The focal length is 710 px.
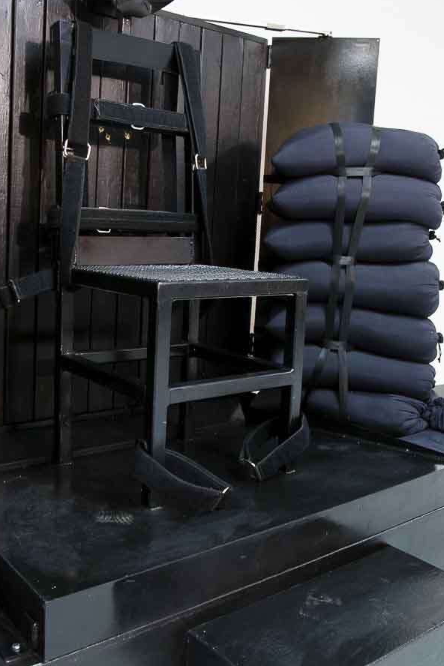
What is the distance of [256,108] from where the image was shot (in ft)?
7.83

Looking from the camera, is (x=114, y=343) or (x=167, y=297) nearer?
(x=167, y=297)

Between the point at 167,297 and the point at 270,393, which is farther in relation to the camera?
the point at 270,393

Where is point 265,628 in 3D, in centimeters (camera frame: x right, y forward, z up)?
(8, 132, -54)

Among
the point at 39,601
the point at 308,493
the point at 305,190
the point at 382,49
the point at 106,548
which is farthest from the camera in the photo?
the point at 382,49

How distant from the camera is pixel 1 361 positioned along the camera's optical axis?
74.1 inches

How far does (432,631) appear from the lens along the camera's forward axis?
4.44 ft

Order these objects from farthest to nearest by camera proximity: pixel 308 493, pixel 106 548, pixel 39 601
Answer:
pixel 308 493, pixel 106 548, pixel 39 601

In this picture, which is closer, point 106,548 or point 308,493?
point 106,548

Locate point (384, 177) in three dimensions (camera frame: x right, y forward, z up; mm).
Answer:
(468, 2077, 450)

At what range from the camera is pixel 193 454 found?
6.02ft

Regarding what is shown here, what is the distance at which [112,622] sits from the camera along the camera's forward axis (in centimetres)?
119

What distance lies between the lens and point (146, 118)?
182 cm

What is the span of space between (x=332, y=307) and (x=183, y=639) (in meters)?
1.10

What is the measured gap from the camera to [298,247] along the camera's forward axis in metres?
2.13

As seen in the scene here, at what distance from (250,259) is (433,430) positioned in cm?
81

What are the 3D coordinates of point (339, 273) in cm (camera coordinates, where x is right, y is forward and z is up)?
(34, 210, 17)

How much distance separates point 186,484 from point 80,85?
0.96m

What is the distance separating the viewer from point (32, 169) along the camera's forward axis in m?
1.86

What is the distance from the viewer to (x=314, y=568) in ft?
5.06

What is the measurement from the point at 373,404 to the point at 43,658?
4.23 feet

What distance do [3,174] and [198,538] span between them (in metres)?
1.06

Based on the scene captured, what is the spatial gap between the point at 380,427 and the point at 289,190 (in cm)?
75
